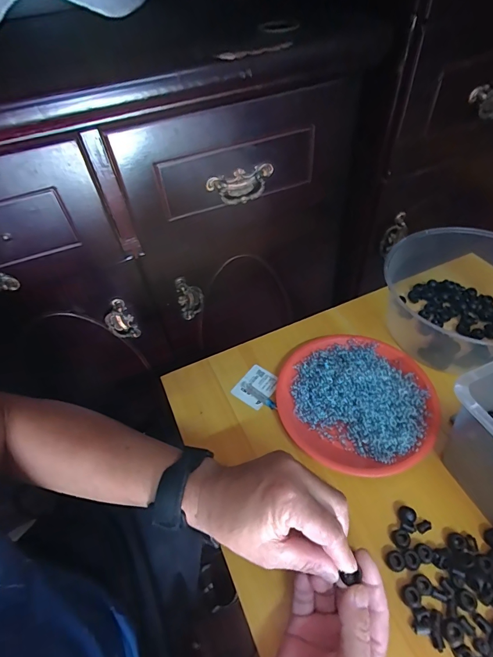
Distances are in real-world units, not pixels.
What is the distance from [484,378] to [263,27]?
40.9cm

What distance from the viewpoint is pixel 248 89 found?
0.373m

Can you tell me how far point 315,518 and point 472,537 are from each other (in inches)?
8.58

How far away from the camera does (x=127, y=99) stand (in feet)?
1.154

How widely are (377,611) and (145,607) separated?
0.312 m

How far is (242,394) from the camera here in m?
0.497

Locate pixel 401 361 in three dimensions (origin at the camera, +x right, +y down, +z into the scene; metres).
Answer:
(0.209, 0.045, 0.486)

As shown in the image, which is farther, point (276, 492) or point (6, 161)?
point (6, 161)

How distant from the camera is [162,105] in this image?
1.189ft

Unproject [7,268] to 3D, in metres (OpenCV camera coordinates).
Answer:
(-0.284, -0.071, 0.429)

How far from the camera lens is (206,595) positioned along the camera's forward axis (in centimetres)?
73.2

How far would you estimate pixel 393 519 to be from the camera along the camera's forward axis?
39.2cm

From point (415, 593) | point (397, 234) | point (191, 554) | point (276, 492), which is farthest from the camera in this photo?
point (397, 234)

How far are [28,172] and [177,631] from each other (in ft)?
1.826

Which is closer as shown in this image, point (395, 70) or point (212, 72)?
point (212, 72)

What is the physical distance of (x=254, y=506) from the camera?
27.6 centimetres

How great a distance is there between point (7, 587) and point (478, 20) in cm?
68.1

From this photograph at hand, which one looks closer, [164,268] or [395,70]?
[395,70]

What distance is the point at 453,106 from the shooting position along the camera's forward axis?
0.451 meters

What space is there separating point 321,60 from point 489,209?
433 millimetres

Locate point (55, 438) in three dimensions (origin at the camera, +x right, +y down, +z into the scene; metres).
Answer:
(-0.174, 0.101, 0.329)

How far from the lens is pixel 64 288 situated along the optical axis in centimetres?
48.1

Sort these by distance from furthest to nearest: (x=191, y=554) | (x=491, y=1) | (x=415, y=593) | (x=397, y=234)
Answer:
1. (x=397, y=234)
2. (x=191, y=554)
3. (x=491, y=1)
4. (x=415, y=593)
